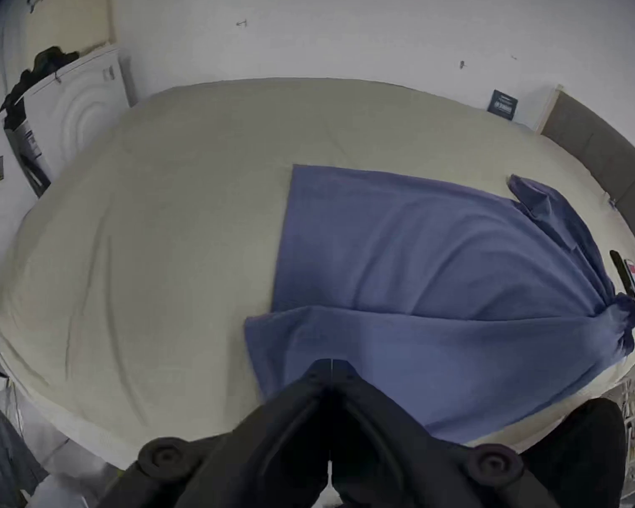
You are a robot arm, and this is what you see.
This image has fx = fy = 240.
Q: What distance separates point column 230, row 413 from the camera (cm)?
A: ~16.3 cm
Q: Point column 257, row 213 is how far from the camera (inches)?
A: ~11.4 in
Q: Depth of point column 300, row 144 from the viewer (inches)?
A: ~15.5 in
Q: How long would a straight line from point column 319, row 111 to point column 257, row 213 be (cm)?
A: ~37.1 cm
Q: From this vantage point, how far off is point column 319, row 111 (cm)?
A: ~50.6 cm
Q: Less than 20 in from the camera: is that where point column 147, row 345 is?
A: yes
